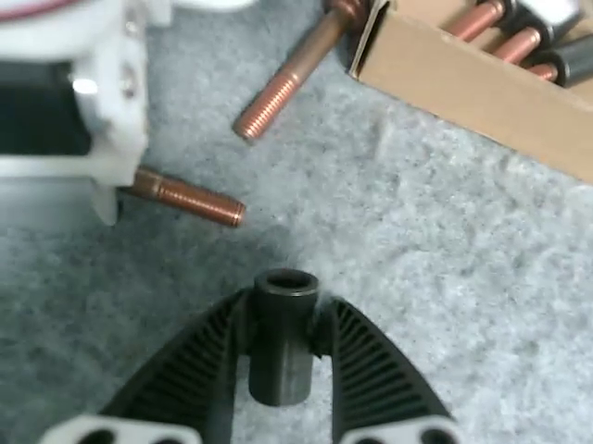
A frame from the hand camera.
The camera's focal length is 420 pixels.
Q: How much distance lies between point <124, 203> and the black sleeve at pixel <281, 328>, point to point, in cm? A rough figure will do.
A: Just about 7 centimeters.
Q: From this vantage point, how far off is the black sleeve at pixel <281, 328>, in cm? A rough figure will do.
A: The black sleeve at pixel <281, 328> sits about 11 centimeters away.
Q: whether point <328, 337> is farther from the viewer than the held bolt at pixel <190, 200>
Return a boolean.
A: false
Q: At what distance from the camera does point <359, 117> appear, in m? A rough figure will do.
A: Looks like 0.16 meters.
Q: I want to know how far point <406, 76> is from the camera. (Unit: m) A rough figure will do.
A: About 0.15 meters from the camera.
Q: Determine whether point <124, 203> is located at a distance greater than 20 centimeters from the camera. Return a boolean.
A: false
